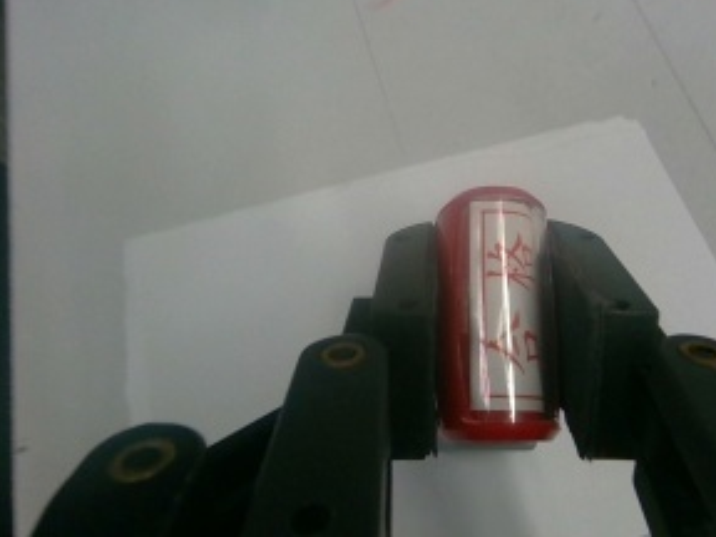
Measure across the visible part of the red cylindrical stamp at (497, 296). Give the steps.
Actual size ≈ 4.3 cm
Edges: (497, 187), (497, 441)
Apparent size = 441 - 187 = 254 px
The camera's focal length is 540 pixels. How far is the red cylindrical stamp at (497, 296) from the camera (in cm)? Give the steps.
Depth = focal length × actual size / apparent size = 540 × 4.3 / 254 = 9.1 cm
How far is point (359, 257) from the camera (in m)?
0.144
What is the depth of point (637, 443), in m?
0.076
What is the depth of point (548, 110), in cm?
16.4
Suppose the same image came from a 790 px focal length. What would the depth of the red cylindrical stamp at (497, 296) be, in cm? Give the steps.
Depth = focal length × actual size / apparent size = 790 × 4.3 / 254 = 13.4 cm
